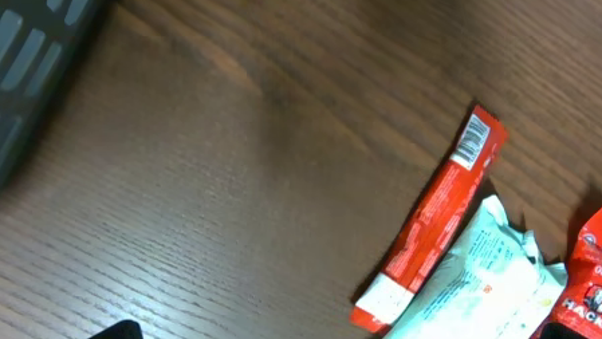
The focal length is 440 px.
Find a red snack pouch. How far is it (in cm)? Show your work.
Location: (420, 245)
Edge pixels: (369, 329), (495, 119)
Size in pixels = √((495 - 369)² + (329 - 119)²) = 245 px
Real size ≈ 15.4 cm
Depth = focal length × real size / size in pixels = 440 × 15.4 / 245 = 27.7 cm
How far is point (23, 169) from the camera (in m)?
0.23
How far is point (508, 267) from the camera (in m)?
0.26
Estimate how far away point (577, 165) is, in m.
0.30
